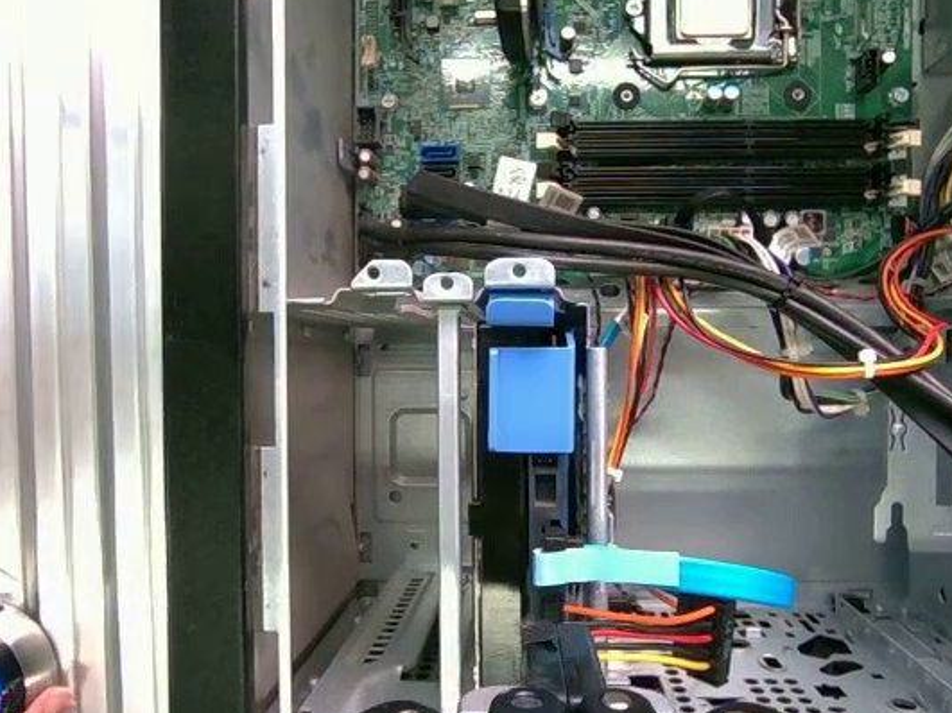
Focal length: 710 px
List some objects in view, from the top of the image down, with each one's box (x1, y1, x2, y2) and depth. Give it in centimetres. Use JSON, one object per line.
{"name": "black ram module", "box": [556, 120, 887, 165], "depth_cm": 30.5}
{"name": "black ram module", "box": [552, 163, 889, 211], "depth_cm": 30.6}
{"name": "red and yellow wire", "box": [608, 278, 651, 471], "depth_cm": 26.0}
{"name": "red and yellow wire", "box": [656, 279, 945, 380], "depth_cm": 25.8}
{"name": "light blue pull strap", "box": [532, 546, 796, 607], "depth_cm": 16.8}
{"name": "red and yellow wire", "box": [565, 606, 717, 672], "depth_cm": 17.7}

